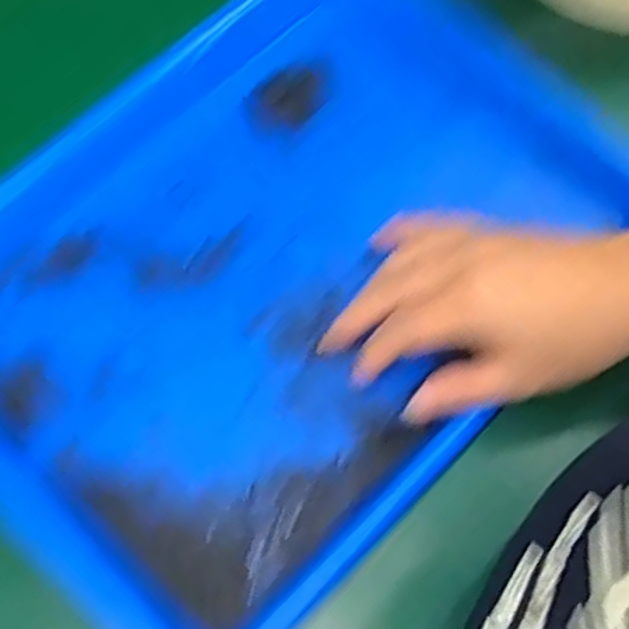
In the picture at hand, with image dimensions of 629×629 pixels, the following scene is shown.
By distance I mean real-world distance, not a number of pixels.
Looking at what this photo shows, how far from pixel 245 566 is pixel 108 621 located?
0.061m

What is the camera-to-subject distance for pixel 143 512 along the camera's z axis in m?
0.372

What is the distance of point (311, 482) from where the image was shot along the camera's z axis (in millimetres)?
370

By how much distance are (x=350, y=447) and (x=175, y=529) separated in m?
0.088

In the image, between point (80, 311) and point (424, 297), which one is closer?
point (424, 297)

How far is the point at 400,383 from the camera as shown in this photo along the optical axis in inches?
14.29

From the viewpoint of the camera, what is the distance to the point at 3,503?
14.16 inches

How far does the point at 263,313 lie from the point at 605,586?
0.720ft

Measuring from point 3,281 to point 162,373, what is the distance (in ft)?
0.284

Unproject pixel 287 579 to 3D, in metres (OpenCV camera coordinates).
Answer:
(-0.012, 0.121, 0.363)

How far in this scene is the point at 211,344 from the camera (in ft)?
1.339

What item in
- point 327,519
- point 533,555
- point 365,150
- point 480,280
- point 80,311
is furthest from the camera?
point 365,150

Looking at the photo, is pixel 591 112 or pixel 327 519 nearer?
pixel 327 519

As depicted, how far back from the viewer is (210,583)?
35.8cm

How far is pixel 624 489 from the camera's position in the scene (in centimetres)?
26.1

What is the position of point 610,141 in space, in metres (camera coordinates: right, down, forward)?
(0.150, -0.088, 0.406)

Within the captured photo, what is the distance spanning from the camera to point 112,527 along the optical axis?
36.7 centimetres

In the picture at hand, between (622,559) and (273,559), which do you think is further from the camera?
(273,559)

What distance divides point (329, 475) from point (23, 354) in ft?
0.513

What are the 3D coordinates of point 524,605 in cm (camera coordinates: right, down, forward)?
(7.6, 10.6, 28.0)

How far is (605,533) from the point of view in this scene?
10.17 inches

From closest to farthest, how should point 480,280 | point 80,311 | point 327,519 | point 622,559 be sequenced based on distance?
point 622,559
point 480,280
point 327,519
point 80,311

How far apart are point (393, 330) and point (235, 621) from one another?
14.7 cm
